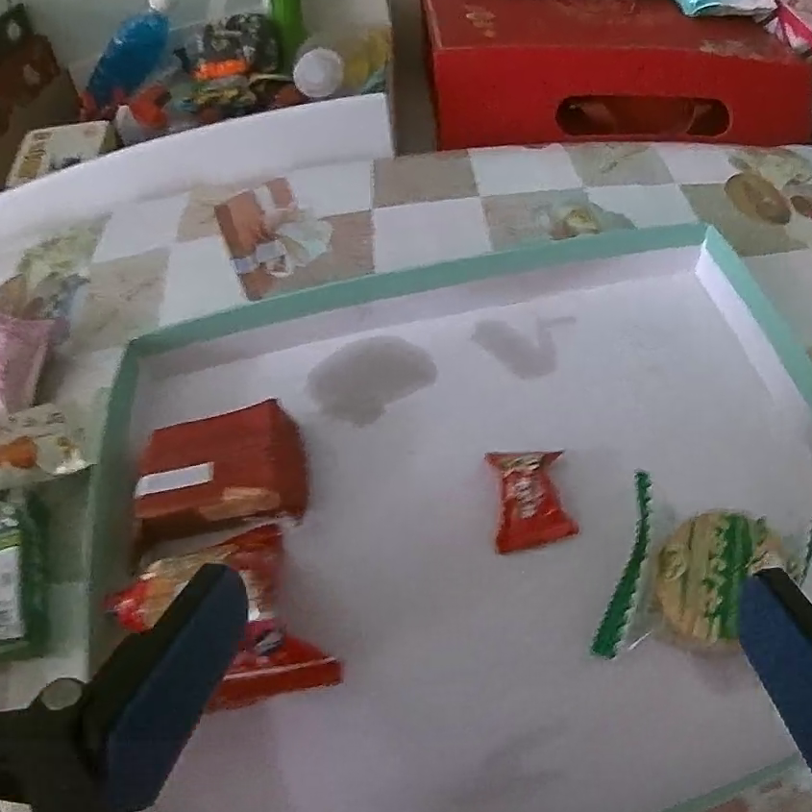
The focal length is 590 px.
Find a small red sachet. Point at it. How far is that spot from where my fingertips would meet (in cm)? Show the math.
Where the fingertips would meet: pixel (491, 558), depth: about 12.9 cm
Small red sachet: pixel (530, 503), depth: about 20.8 cm
Forward = object depth - fingertip depth = 20.8 - 12.9 = 7.9 cm
Right of the fingertips: about 1.5 cm
Down from the fingertips: about 0.1 cm
Straight-line distance = sqrt(forward^2 + right^2 + down^2) = sqrt(7.9^2 + 1.5^2 + 0.1^2) = 8.0 cm
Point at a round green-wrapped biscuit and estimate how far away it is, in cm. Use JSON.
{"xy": [707, 573], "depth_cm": 18.0}
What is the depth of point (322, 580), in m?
0.206
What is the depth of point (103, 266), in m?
0.304
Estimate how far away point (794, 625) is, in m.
0.081
